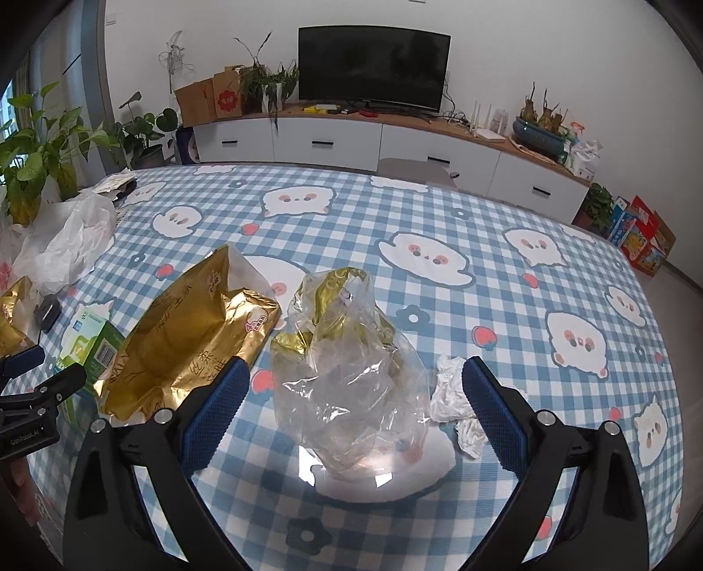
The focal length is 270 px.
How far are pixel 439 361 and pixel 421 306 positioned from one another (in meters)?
0.070

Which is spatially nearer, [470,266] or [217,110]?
[470,266]

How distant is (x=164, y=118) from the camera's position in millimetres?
1002

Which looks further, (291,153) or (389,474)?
(291,153)

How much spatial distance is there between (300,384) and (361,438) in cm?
4.5

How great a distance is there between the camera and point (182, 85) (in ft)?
3.836

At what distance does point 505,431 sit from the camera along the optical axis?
6.8 cm

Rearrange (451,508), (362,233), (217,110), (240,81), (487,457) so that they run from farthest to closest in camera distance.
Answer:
(217,110) > (240,81) > (362,233) > (487,457) > (451,508)

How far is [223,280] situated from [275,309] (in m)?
0.051

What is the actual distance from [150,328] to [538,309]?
1.135 ft

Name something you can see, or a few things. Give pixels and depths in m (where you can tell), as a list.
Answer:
- white cabinet (396,141): 1.134 m
- dark TV (374,70): 0.996 m
- crumpled tissue (453,391): 0.167 m
- clear bag (352,387)

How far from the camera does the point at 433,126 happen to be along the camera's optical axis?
1066 millimetres

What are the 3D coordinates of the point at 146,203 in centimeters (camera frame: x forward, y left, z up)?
(35.5, 37.8, 14.7)

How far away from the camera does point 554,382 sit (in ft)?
0.631

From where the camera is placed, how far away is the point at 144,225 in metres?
0.313

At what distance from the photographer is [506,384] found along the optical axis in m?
0.193

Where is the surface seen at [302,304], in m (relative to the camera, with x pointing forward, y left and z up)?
(0.186, 0.039, -0.013)

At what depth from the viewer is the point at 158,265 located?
260 mm
